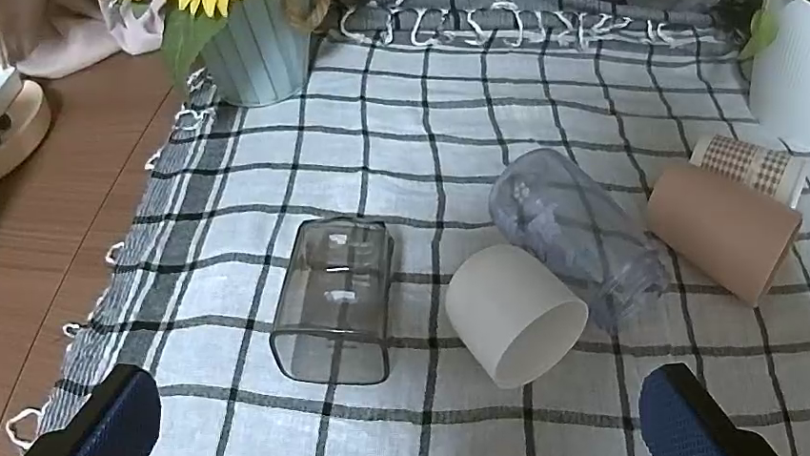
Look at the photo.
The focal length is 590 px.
To stop the white cup at (514, 314) from being pushed sideways into the tan paper cup at (720, 223), which side of the white cup at (514, 314) should a stopper go on, left or right, as the camera sees it?
Answer: Right
Were the tan paper cup at (720, 223) and the white cup at (514, 314) swapped, would the camera then see the white cup at (514, 314) to the left or right of the tan paper cup at (720, 223)?
Answer: Right
